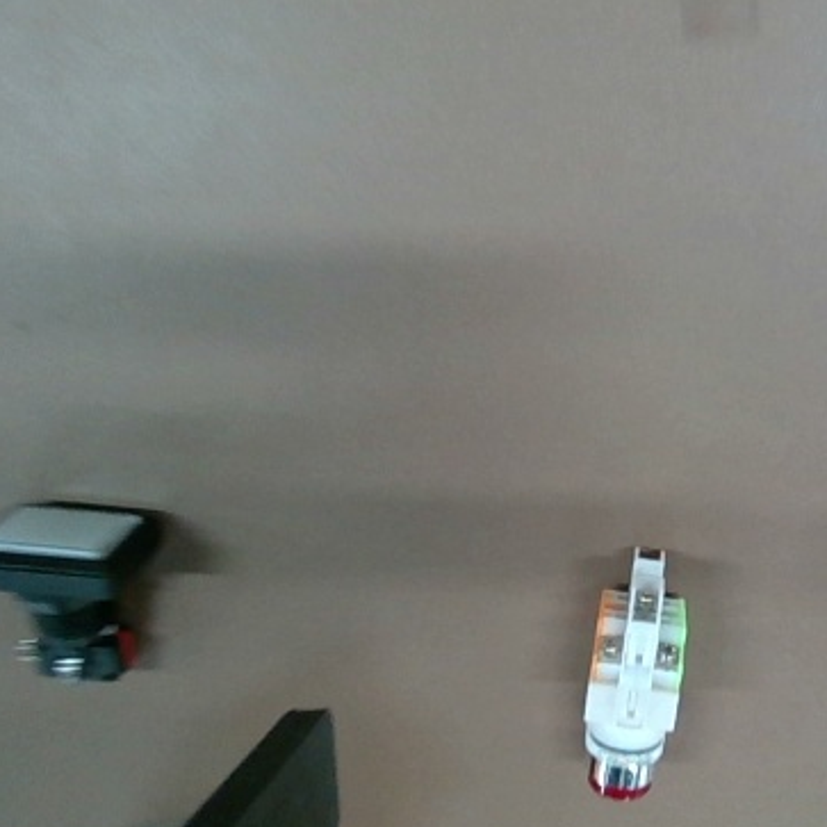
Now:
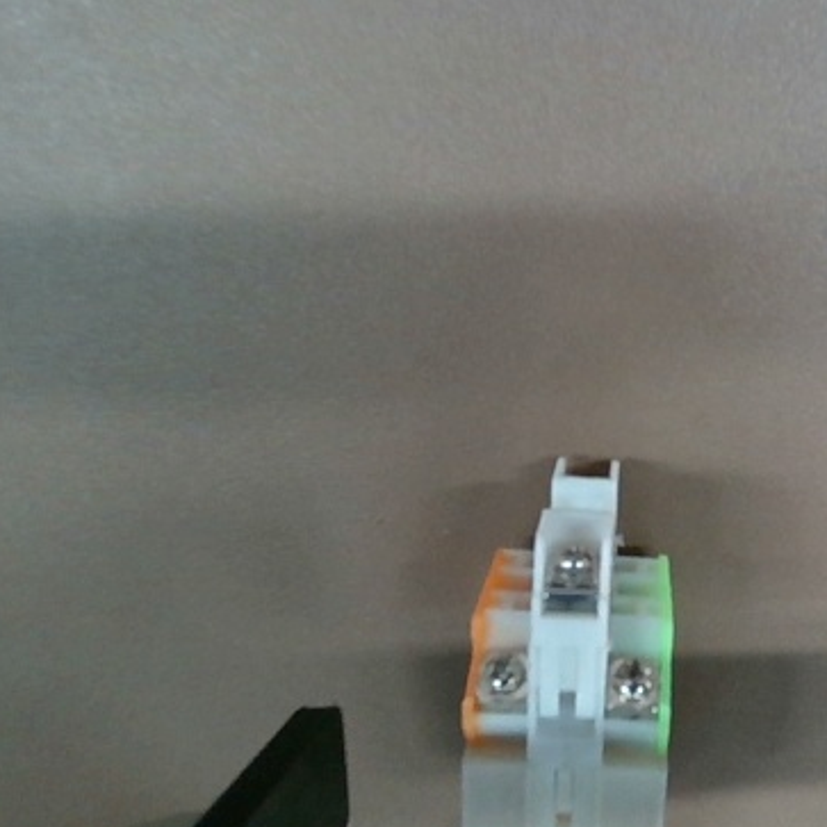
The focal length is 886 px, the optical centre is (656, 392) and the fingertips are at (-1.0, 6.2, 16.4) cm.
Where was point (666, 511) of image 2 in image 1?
[685, 577]
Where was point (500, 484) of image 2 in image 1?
[607, 557]
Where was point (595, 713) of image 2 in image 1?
[650, 666]
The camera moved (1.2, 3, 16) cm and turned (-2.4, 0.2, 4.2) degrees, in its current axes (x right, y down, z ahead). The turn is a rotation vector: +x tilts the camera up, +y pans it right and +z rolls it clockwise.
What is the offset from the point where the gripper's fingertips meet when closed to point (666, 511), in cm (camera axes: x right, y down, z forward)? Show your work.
Same point in image 1: (685, 577)
Lens distortion: small
Corrected for the turn = (685, 577) rotated by (2.4, -0.2, -4.2) degrees = (694, 536)
Shift in x = 694 - 666 = 28 px
Pixels from centre = 694 - 656 = 38 px
Depth = (focal length * move right - pixels from centre * move ahead) / shift = (886 * 1.2 - 38 * 16) / 28 = (1063.2 - 608) / 28 = 455.2 / 28 = 16.3 cm
Right of the camera = (x - centre x) * depth / focal length = (666 - 656) * 16.3 / 886 = 0.2 cm
Down from the camera = (y - centre y) * depth / focal length = (511 - 392) * 16.3 / 886 = 2.2 cm
From the fingertips = (right, down, depth) - fingertips = (0.2, 2.2, 16.3) - (-1.0, 6.2, 16.4) = (1.2, -4.0, -0.1) cm
Between the fingers? no
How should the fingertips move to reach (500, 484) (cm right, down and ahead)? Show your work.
Same point in image 1: (607, 557)
Lens distortion: small
Corrected for the turn = (607, 557) rotated by (2.4, -0.2, -4.2) degrees = (615, 522)
Shift in x = 615 - 500 = 115 px
Pixels from centre = 615 - 656 = -41 px
Depth = (focal length * move right - pixels from centre * move ahead) / shift = (886 * 1.2 - (-41) * 16) / 115 = (1063.2 - (-656)) / 115 = 1719.2 / 115 = 14.9 cm
Right of the camera = (x - centre x) * depth / focal length = (500 - 656) * 14.9 / 886 = -2.6 cm
Down from the camera = (y - centre y) * depth / focal length = (484 - 392) * 14.9 / 886 = 1.5 cm
From the fingertips = (right, down, depth) - fingertips = (-2.6, 1.5, 14.9) - (-1.0, 6.2, 16.4) = (-1.6, -4.7, -1.5) cm
Between the fingers? no
